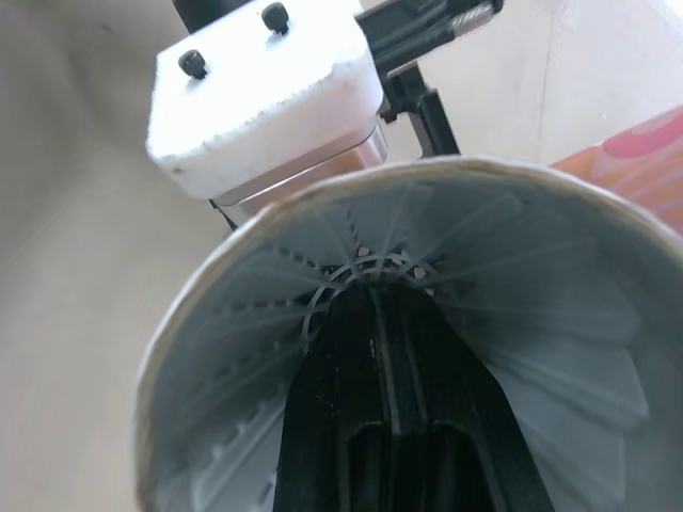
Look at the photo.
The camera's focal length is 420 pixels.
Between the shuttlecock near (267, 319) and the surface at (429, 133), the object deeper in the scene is the surface at (429, 133).
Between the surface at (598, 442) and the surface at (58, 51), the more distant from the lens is the surface at (58, 51).
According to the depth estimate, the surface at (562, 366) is 3.0 inches from the camera.
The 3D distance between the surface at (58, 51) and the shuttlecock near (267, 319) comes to 6.9 inches.
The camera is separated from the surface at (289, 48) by 3.2 inches.
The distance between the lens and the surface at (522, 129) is 12.1 inches.
